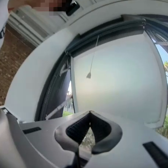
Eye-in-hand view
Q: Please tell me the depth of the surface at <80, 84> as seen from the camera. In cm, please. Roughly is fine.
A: ~57 cm
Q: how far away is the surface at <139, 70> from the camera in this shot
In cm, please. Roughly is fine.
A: ~27 cm
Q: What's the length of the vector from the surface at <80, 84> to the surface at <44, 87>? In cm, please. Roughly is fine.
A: ~33 cm
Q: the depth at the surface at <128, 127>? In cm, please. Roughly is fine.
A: ~27 cm
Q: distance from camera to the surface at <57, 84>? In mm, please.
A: ~479 mm
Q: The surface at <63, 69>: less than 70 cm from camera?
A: yes
